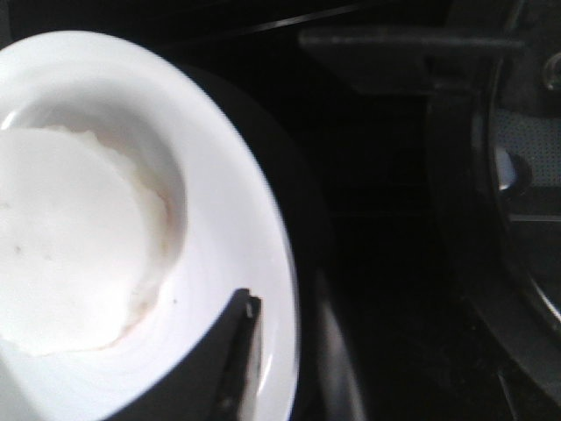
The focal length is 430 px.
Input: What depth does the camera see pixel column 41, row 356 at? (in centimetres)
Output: 19.0 cm
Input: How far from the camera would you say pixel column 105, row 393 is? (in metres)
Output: 0.181 m
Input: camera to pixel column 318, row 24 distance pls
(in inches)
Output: 5.7 in
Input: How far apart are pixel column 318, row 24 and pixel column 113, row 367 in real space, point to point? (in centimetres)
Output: 15.3 cm
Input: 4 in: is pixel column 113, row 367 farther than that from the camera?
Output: yes
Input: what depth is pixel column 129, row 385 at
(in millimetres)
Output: 175 mm
